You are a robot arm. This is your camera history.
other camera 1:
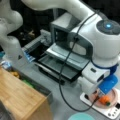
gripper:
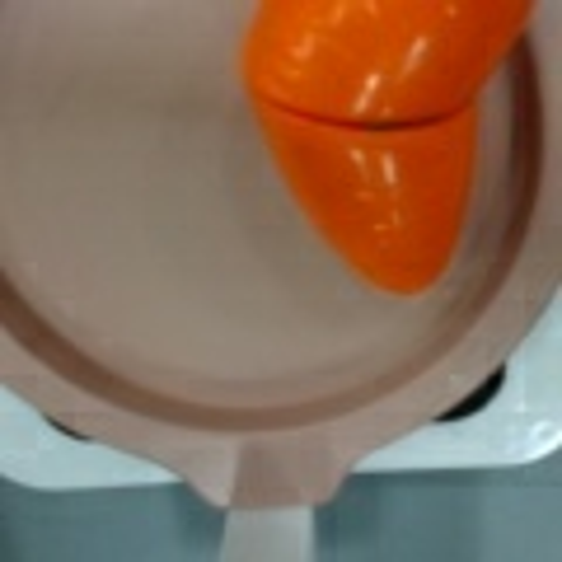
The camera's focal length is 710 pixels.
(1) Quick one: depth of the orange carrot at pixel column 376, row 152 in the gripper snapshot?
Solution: It's about 10.4cm away.
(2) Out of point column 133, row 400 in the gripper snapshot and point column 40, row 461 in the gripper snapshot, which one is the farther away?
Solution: Point column 40, row 461 in the gripper snapshot is further.
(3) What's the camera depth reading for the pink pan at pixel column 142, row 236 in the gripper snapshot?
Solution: Its depth is about 14.5cm.
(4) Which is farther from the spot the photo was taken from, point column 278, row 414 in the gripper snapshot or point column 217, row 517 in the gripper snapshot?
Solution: The farther one is point column 217, row 517 in the gripper snapshot.
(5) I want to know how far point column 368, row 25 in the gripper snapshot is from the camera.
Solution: Roughly 9.5cm from the viewpoint.
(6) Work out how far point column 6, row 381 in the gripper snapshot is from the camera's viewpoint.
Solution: Point column 6, row 381 in the gripper snapshot sits about 14.9cm away.
